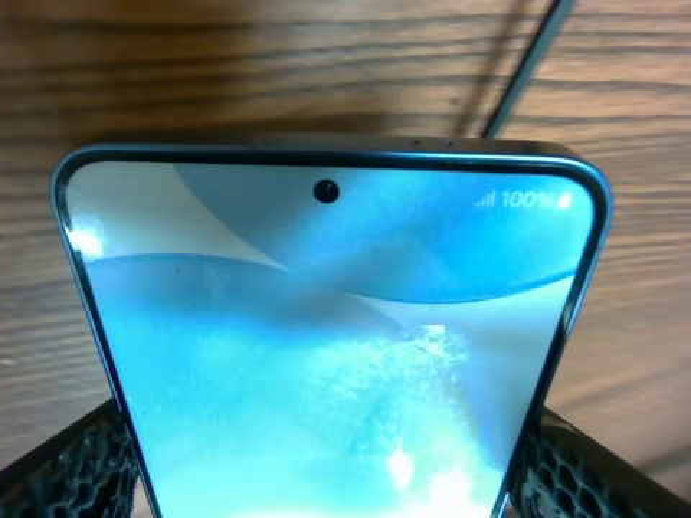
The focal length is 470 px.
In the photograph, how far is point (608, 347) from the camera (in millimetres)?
196

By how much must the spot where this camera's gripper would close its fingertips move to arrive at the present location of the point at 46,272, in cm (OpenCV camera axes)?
(-7.1, -3.0, 1.9)

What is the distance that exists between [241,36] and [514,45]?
0.216 feet

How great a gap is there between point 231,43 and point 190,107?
0.016 metres

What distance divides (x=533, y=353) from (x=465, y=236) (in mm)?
25

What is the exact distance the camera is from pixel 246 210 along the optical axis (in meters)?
0.064

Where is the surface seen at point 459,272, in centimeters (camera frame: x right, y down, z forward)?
(1.7, 0.2, 6.9)

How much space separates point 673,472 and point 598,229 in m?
0.305

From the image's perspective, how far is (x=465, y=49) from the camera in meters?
0.112

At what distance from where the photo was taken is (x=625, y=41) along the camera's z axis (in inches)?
4.82

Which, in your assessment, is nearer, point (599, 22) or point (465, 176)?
point (465, 176)

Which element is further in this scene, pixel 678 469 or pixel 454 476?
pixel 678 469

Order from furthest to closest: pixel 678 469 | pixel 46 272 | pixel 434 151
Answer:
pixel 678 469 → pixel 46 272 → pixel 434 151

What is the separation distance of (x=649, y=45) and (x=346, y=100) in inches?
3.32

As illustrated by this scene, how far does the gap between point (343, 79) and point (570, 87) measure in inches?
2.48

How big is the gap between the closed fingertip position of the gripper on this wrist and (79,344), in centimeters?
7.9

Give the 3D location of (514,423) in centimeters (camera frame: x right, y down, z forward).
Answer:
(3.0, 2.9, 8.4)

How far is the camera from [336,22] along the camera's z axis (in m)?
0.102

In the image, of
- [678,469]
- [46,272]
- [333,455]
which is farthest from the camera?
[678,469]

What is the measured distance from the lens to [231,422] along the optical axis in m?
0.084

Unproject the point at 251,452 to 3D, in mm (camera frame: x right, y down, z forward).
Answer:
(-18, 37, 88)

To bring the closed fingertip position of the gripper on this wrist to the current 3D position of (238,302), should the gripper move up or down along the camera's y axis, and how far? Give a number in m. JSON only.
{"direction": "up", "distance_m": 0.027}

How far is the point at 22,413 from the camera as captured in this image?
5.34 inches

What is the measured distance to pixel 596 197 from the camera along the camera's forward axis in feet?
0.207

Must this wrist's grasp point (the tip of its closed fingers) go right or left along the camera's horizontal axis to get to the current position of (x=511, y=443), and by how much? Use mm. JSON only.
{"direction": "right", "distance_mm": 33}

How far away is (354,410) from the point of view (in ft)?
0.270

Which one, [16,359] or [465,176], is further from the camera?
[16,359]
